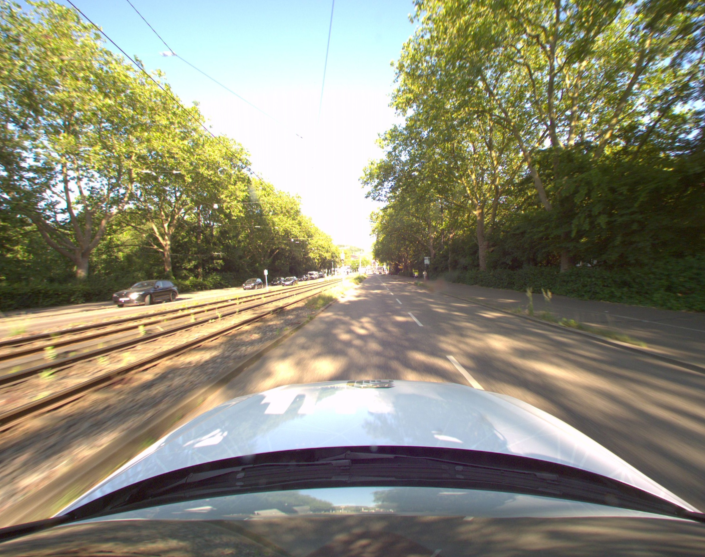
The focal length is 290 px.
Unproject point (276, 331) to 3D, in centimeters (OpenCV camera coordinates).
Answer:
(-195, 135, 762)

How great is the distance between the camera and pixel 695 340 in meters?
5.45

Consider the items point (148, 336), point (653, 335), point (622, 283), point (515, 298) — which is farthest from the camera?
point (515, 298)

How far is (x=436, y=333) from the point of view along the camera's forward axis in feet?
23.7

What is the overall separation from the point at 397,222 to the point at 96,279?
121 feet

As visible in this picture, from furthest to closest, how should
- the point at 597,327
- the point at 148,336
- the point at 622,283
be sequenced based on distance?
the point at 622,283 > the point at 148,336 > the point at 597,327

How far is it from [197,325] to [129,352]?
9.23 ft

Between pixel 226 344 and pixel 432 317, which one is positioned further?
pixel 432 317

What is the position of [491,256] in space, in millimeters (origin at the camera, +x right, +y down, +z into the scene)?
(10823, -1683, 21864)

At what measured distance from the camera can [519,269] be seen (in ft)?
66.6

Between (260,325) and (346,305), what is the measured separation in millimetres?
5693

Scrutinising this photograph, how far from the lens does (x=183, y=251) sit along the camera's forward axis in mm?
35528

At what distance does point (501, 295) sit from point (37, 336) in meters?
19.1

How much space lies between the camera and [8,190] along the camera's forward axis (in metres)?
20.2

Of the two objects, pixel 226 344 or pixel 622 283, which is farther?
pixel 622 283

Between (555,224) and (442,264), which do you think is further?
(442,264)

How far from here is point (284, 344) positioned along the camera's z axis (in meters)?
6.42

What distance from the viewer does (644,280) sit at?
972cm

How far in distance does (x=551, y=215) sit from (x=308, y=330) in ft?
41.5

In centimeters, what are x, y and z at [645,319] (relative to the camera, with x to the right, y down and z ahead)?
(801, 110, 752)

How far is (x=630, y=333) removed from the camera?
6.31 meters

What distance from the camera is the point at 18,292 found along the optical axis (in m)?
17.6

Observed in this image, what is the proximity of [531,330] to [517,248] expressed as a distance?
1482 centimetres
